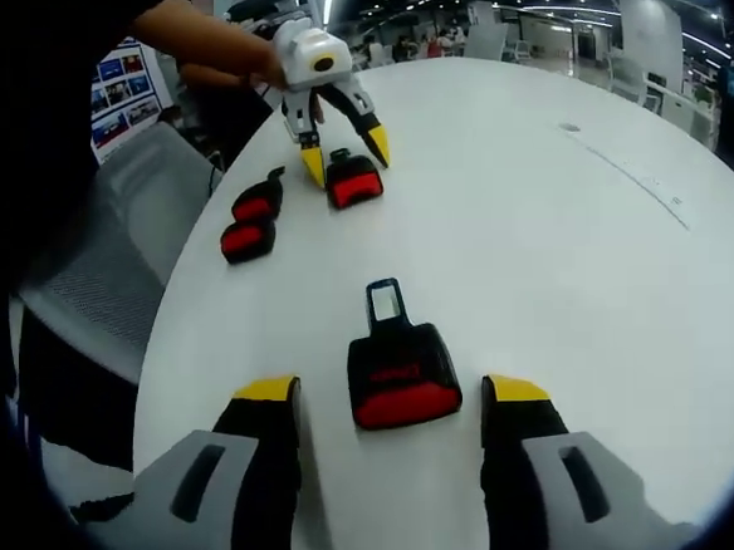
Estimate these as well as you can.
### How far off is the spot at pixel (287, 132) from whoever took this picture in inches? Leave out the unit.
22.2

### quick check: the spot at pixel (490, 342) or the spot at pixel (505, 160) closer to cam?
spot at pixel (490, 342)

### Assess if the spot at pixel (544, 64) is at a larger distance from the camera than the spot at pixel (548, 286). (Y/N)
Y

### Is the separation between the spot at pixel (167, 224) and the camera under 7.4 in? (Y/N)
N

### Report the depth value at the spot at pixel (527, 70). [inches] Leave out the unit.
25.9

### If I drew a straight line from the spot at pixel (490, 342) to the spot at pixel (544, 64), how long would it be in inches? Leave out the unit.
203.4

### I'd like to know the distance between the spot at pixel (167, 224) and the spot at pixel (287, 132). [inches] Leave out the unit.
14.5

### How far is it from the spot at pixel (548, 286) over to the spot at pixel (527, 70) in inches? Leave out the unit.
41.9

